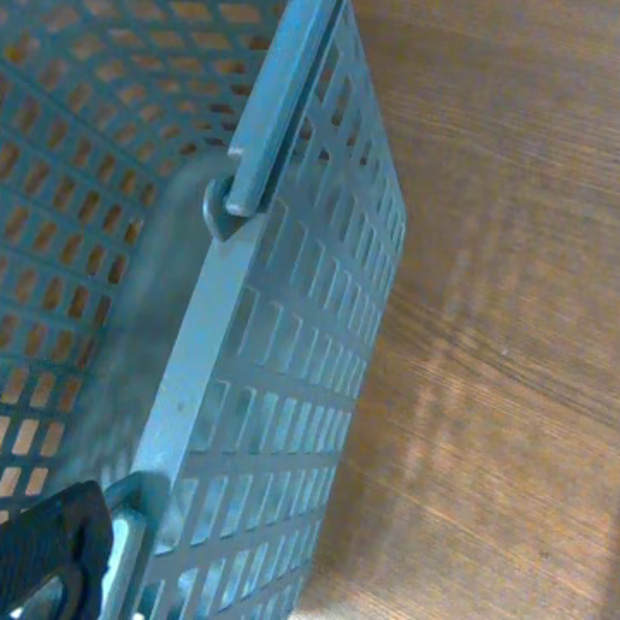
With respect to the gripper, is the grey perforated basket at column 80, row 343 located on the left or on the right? The grey perforated basket at column 80, row 343? left.
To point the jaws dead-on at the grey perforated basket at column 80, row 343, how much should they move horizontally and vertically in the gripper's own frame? Go 25.1cm left and 15.0cm down.
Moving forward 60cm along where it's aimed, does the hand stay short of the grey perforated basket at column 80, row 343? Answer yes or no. no
